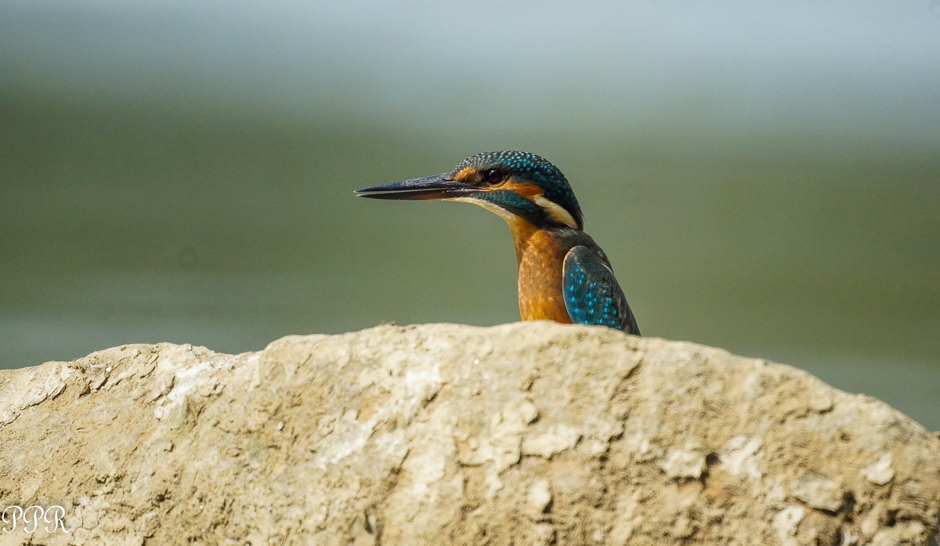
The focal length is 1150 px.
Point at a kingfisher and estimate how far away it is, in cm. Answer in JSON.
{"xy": [536, 236], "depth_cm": 39.4}
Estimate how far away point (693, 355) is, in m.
0.29
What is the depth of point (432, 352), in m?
0.30
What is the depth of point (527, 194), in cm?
39.6
